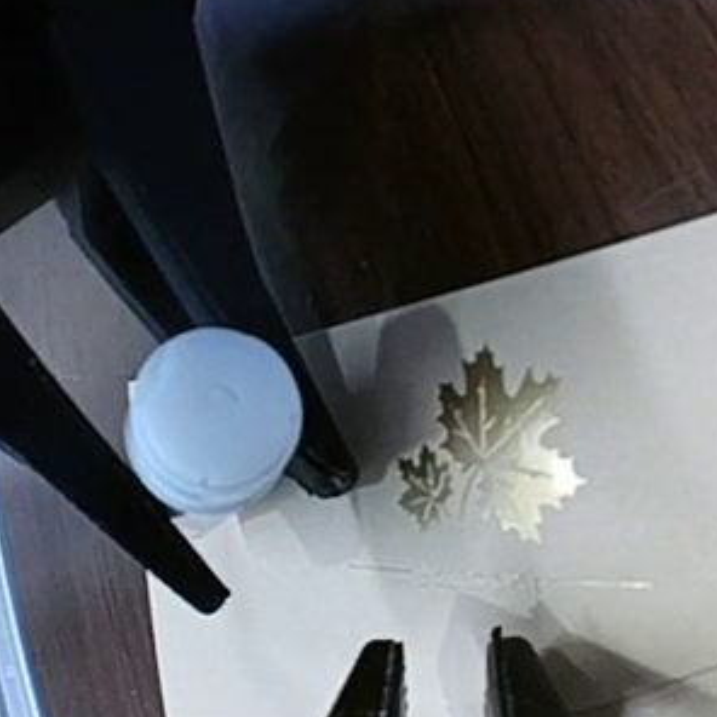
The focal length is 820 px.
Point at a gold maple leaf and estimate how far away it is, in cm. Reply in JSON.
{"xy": [522, 478], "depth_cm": 9.6}
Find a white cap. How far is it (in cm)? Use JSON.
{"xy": [214, 422], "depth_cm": 7.7}
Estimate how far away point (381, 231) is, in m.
0.121
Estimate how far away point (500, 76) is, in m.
0.105
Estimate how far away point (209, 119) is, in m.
0.101
